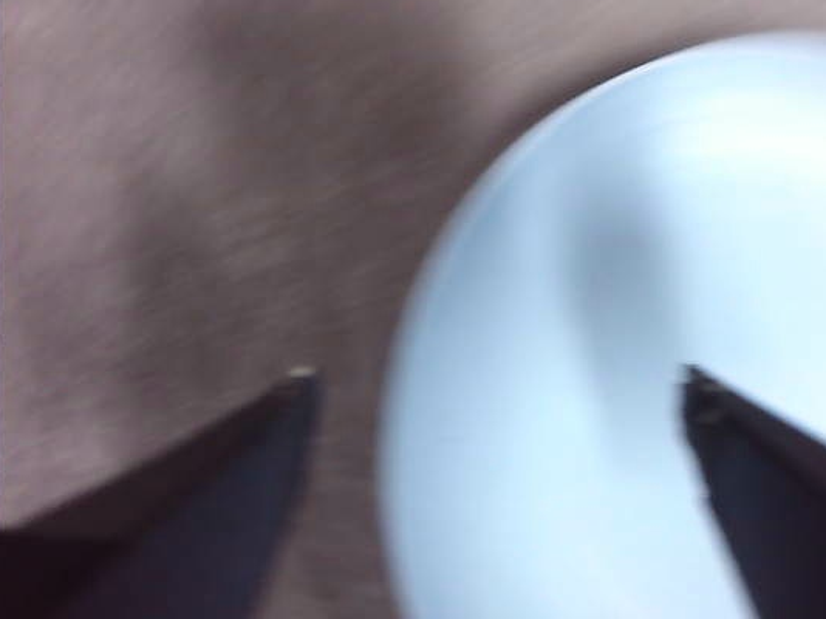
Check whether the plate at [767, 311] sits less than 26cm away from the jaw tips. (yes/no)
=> Yes
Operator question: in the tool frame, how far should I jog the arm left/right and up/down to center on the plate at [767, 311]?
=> Right by 8.0cm, then down by 2.0cm
